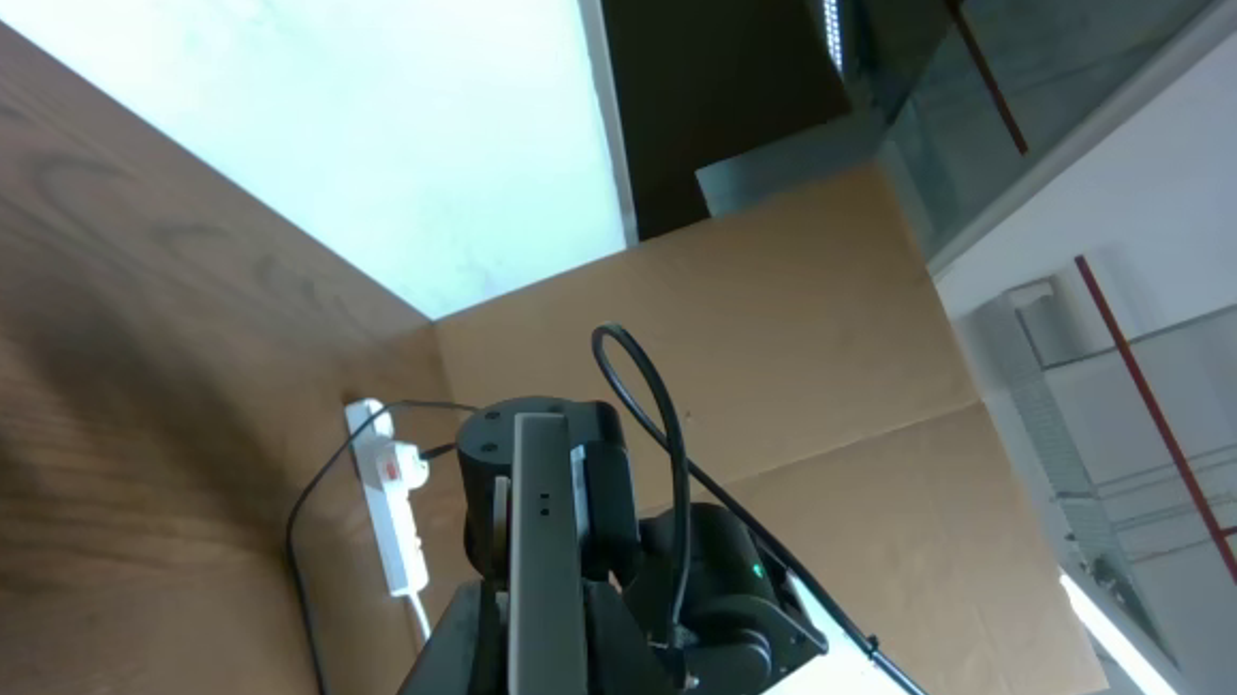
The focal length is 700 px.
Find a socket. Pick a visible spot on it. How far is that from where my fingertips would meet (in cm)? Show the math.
Where the fingertips would meet: pixel (552, 619), depth ~ 9.5 cm
Socket: pixel (394, 520), depth ~ 71.3 cm
Forward = object depth - fingertip depth = 71.3 - 9.5 = 61.8 cm
Right of the fingertips ~ -16.9 cm
Down from the fingertips ~ 11.8 cm
Straight-line distance = sqrt(forward**2 + right**2 + down**2) = sqrt(61.8**2 + (-16.9)**2 + 11.8**2) = 65.1 cm
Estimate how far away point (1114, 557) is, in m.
2.761
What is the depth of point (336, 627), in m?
0.584
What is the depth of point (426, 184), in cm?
77.7
